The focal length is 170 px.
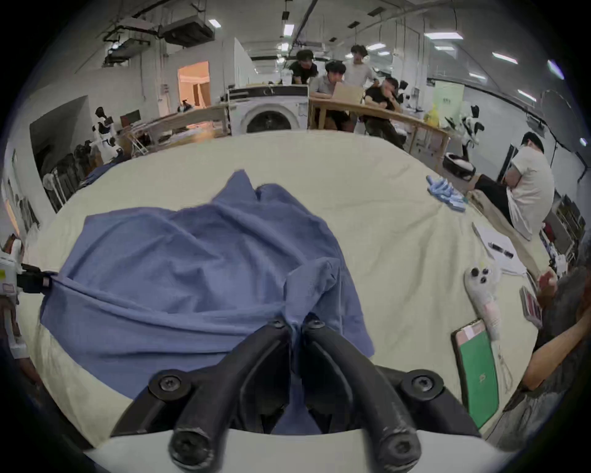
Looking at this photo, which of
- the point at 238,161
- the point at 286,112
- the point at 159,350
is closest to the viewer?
the point at 159,350

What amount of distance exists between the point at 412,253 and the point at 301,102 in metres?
1.29

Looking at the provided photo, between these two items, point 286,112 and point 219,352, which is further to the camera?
point 286,112

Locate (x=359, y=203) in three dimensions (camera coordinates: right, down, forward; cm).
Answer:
(12.3, -6.4, 31.7)

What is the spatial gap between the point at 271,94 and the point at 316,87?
3.166ft

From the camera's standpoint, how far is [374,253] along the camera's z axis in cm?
22.8

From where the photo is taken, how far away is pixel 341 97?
1.25 meters

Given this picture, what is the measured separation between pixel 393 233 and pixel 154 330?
0.34 metres

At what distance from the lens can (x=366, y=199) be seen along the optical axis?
33.0 cm

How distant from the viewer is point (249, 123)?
43.81 inches

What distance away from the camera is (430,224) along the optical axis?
0.28 meters

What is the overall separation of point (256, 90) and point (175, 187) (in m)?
1.06

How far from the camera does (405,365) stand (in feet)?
0.40

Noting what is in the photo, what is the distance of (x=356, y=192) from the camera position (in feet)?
1.13

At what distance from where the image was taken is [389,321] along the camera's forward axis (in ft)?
0.52

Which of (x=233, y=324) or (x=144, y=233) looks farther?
(x=144, y=233)

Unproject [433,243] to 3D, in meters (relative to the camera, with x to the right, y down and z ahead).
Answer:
(0.240, 0.011, 0.245)

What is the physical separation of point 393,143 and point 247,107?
1.84 meters

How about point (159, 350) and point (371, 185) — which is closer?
point (159, 350)

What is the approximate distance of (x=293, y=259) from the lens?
0.17 meters

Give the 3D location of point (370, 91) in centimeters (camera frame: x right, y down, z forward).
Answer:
(91.7, -178.0, 153.5)

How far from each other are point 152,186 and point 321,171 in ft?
1.57

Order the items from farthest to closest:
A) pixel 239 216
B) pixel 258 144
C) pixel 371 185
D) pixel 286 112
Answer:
pixel 286 112 > pixel 258 144 > pixel 371 185 > pixel 239 216
